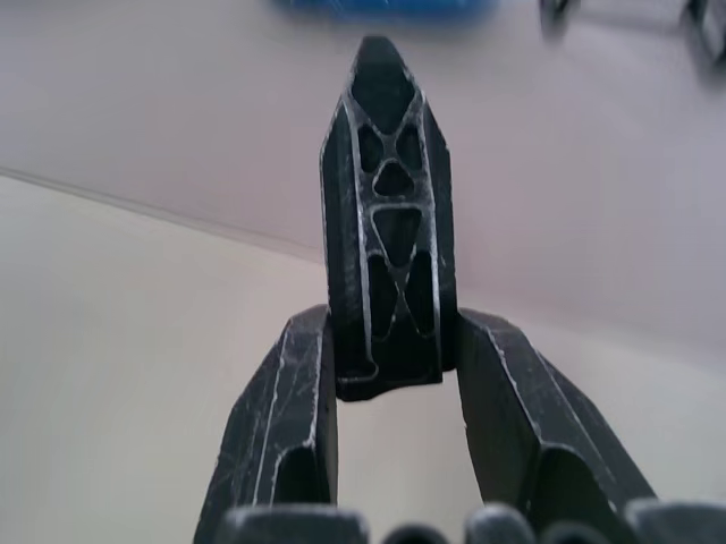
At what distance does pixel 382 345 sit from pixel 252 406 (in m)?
0.030

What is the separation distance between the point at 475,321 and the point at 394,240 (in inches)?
0.86

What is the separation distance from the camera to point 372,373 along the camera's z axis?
0.087 m

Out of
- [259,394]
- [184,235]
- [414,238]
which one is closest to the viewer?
[259,394]

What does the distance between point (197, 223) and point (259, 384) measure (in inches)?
6.36

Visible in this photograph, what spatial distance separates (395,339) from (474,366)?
16 millimetres

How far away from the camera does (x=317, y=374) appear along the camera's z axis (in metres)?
0.067

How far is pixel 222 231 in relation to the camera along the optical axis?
20.9cm

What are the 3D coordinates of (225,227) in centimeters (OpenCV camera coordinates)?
(-6.7, -2.1, 21.0)

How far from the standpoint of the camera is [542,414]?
61mm

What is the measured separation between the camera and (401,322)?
8.6cm

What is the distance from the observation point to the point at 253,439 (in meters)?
0.060

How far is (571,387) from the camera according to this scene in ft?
0.215

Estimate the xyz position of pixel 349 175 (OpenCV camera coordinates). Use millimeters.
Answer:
(-3, -19, 88)

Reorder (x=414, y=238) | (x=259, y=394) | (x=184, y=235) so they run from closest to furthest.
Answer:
(x=259, y=394) < (x=414, y=238) < (x=184, y=235)

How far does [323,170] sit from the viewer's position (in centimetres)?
9.1

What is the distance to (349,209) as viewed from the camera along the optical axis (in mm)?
87

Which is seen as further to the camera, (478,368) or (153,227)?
(153,227)

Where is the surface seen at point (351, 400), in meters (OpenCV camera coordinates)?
(-0.003, 0.026, 0.089)

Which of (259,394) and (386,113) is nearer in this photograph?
(259,394)

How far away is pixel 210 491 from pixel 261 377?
0.056 ft

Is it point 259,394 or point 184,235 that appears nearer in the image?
point 259,394

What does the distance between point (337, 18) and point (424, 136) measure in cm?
23.4
